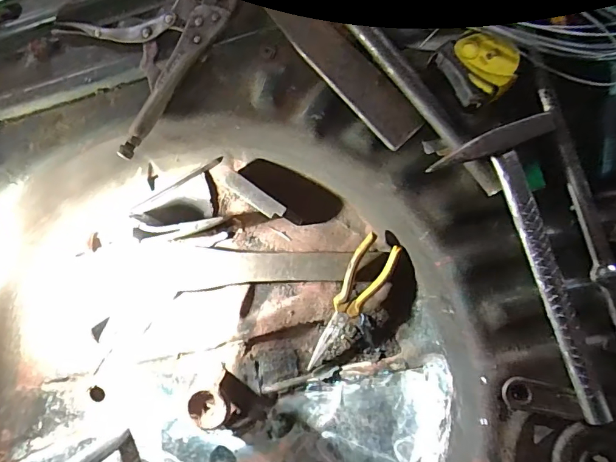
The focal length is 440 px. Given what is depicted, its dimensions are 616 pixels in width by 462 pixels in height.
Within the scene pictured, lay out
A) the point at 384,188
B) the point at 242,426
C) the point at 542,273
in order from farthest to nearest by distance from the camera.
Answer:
1. the point at 242,426
2. the point at 384,188
3. the point at 542,273

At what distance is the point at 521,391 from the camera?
1.402 ft

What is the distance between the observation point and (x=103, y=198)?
60.3 cm

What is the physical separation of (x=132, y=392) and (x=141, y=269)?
174mm

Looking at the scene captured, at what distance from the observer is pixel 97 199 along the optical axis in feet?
1.974

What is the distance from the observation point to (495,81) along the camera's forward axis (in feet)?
1.327

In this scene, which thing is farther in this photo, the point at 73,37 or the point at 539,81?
the point at 73,37

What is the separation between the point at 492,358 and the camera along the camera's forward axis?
44.4 cm

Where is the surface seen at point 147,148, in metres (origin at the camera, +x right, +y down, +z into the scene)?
(-0.207, -0.107, 0.564)

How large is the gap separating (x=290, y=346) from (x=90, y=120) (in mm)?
369

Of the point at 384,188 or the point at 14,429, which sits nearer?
the point at 384,188

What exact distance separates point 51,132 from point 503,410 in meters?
0.561

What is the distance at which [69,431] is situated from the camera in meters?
0.621

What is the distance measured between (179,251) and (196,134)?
0.173 meters

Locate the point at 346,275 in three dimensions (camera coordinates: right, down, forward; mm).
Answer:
(48, 57, 565)

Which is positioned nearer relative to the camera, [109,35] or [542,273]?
[542,273]

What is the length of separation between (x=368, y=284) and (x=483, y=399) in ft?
0.613

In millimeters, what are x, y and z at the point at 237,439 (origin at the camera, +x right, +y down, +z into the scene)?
(-94, 277, 584)

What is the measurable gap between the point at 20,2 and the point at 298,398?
1.925ft

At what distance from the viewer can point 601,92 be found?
414mm

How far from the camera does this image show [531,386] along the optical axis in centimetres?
42.7

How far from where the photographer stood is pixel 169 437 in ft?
1.938

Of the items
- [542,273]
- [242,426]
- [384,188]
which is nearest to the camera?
[542,273]
